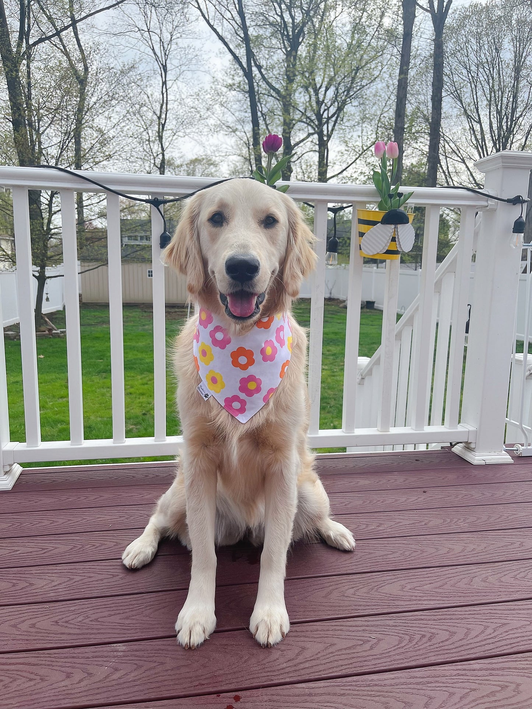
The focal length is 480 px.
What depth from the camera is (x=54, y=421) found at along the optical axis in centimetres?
459

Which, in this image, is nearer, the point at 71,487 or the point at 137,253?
the point at 71,487

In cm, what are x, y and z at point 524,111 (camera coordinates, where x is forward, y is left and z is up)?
(1001, -543, 511)

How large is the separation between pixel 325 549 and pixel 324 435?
758 millimetres

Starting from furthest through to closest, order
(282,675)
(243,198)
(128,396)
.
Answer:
(128,396), (243,198), (282,675)

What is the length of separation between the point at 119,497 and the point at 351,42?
1122 cm

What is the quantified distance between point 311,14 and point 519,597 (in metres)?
11.8

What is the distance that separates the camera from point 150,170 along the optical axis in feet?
29.2

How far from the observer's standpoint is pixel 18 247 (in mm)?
1910

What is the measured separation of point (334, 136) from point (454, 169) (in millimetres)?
2718

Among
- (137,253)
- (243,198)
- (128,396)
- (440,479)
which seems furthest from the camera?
(137,253)

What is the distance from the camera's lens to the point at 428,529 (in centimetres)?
172

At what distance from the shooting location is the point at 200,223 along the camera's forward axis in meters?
1.42

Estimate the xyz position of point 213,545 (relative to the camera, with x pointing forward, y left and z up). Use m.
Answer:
(1.35, 0.15, -0.54)

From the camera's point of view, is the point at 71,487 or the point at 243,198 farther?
the point at 71,487

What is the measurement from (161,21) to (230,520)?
10.5m

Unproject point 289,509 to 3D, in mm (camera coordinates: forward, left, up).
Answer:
(1375, -67, -448)

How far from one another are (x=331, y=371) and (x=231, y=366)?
18.4ft

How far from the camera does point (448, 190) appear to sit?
2.18 m

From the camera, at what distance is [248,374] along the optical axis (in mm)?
1405

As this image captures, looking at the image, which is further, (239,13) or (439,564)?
(239,13)

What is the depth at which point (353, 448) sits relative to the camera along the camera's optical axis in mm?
4234

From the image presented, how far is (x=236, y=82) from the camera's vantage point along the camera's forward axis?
1023cm
